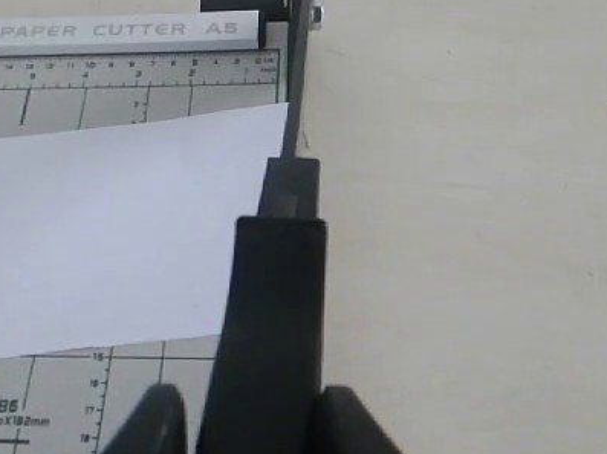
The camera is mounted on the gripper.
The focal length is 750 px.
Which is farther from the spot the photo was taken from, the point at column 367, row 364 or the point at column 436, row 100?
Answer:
the point at column 436, row 100
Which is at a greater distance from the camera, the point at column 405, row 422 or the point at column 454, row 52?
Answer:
the point at column 454, row 52
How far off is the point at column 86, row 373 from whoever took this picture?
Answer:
278 mm
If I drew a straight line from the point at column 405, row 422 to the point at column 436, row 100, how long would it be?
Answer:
160 mm
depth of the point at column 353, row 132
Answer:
369 mm
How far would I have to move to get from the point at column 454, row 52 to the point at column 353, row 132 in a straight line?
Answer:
69 mm
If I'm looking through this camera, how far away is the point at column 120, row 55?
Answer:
355 mm
